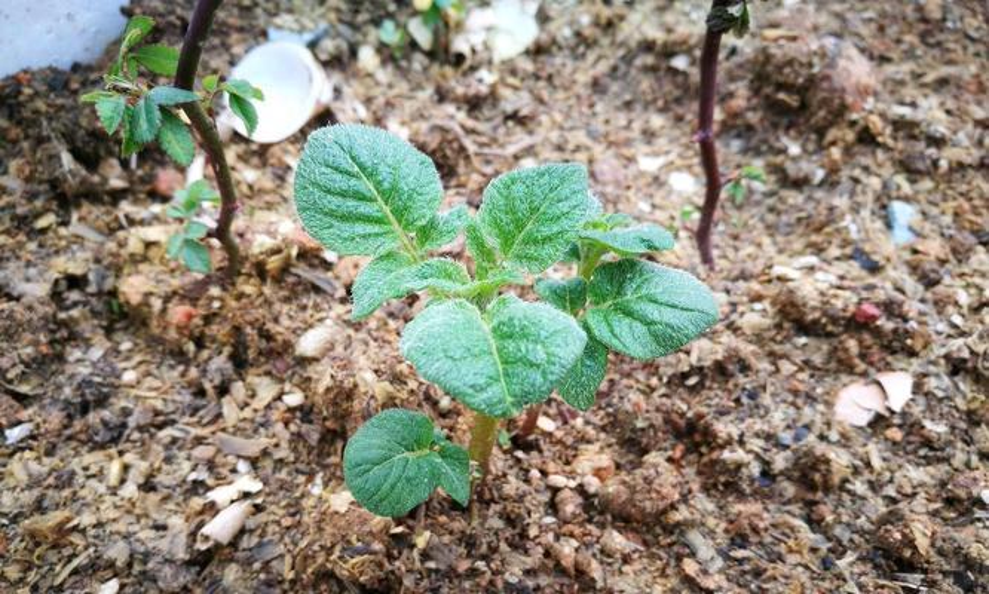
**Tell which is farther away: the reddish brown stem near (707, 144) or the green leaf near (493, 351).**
The reddish brown stem.

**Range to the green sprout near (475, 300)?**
32.5 cm.

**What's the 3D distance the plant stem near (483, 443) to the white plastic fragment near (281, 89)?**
18.9 cm.

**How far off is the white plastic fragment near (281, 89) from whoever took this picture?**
47.1 cm.

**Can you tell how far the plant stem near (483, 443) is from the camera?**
36.0 cm.

